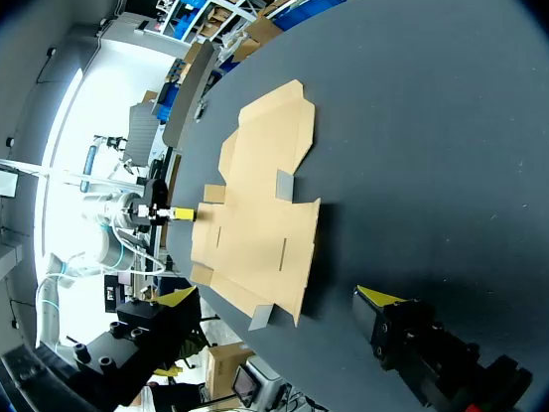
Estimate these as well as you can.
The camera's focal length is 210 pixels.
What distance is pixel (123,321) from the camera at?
2.6 inches
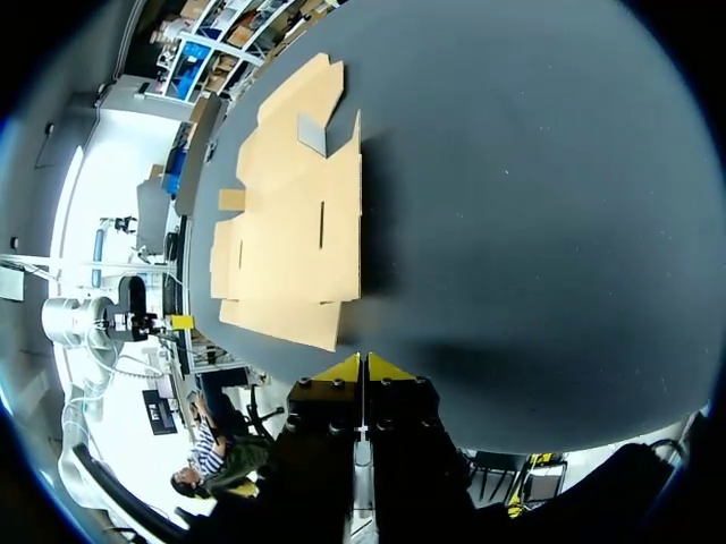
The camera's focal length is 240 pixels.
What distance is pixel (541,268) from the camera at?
4.0 inches
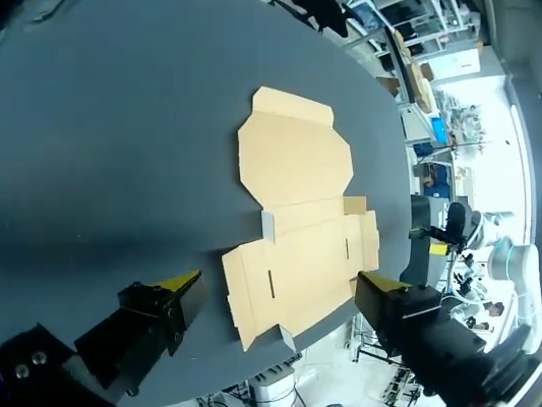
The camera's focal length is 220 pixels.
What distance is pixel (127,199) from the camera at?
7.4 inches
